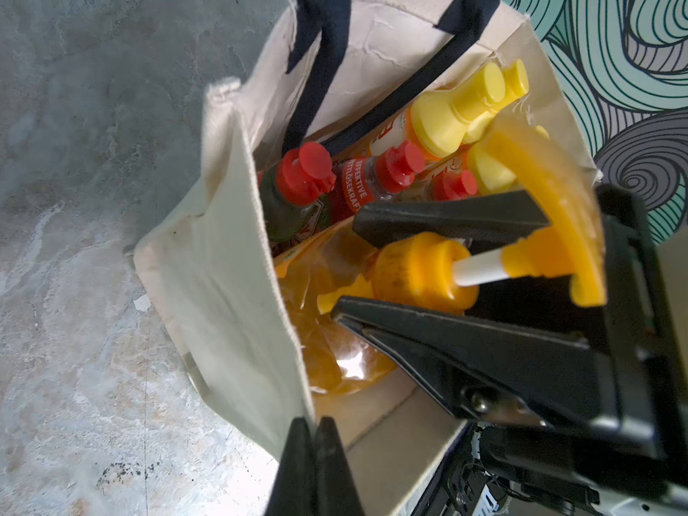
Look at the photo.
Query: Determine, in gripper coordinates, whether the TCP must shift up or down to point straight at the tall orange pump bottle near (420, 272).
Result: up
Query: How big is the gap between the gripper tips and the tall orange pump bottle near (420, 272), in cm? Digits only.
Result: 6.4
